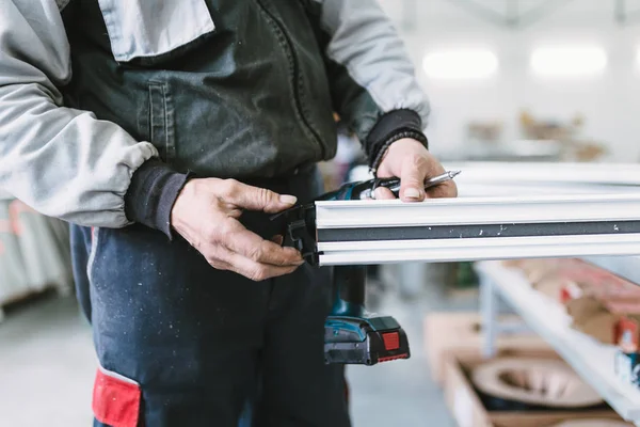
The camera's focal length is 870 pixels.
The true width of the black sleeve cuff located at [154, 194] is 0.078 m.
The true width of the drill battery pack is 0.061 m.
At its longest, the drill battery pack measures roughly 0.105 m.
